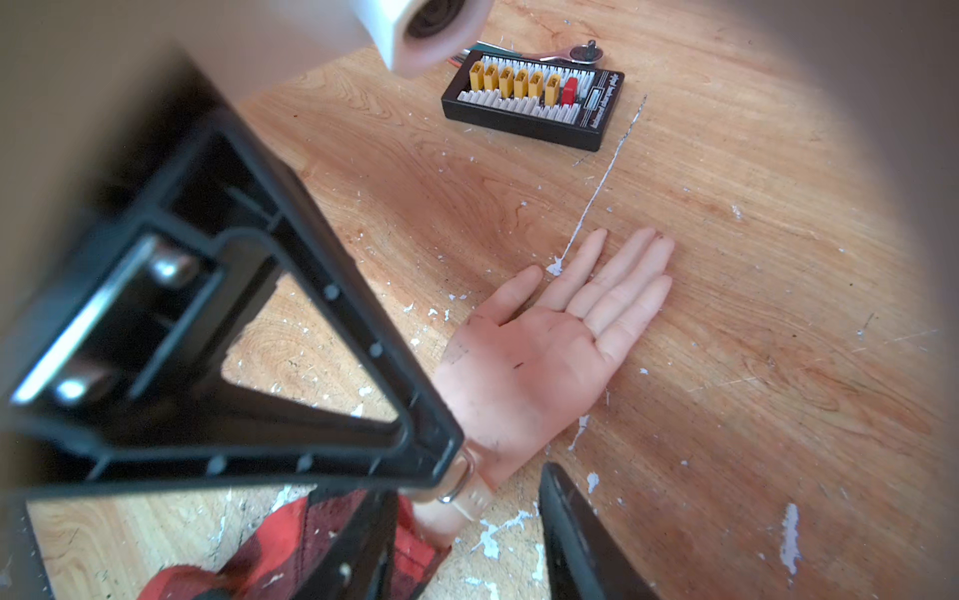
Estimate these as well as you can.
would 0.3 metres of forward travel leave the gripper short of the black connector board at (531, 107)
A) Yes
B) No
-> B) No
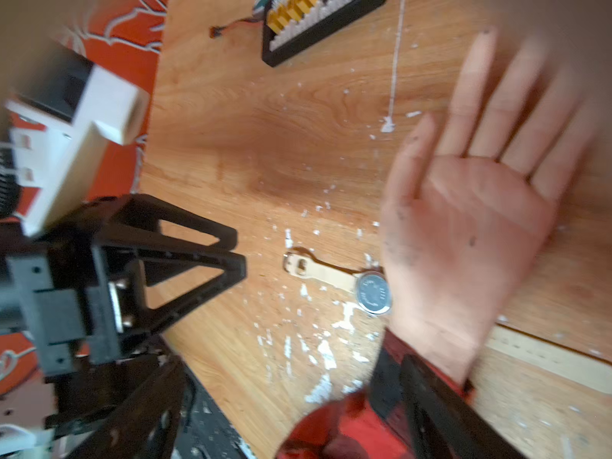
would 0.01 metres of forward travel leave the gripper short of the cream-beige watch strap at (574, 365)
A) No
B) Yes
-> B) Yes
